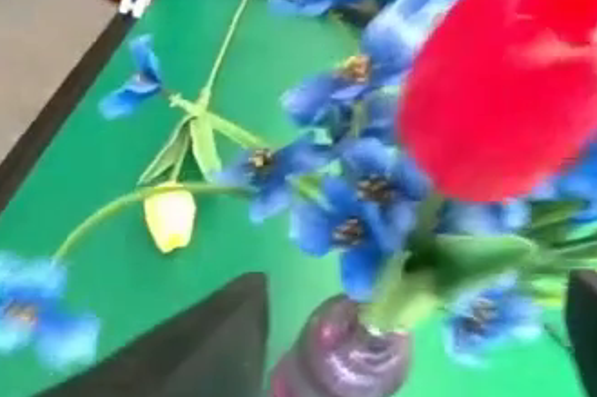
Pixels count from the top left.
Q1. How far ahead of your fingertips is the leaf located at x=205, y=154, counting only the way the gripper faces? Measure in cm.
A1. 32.9cm

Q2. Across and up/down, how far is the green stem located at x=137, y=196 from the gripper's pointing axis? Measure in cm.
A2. left by 16.6cm, down by 8.4cm

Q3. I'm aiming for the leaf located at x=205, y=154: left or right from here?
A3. left

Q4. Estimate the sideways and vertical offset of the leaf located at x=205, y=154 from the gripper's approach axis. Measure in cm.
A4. left by 12.2cm, down by 6.2cm

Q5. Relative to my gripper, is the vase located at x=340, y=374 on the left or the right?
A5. left

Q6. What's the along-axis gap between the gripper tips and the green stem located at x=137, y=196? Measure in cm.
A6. 29.9cm

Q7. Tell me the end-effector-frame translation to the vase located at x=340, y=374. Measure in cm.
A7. left by 1.8cm, down by 12.5cm, forward by 15.0cm

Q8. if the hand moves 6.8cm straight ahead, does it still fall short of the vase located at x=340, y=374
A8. yes

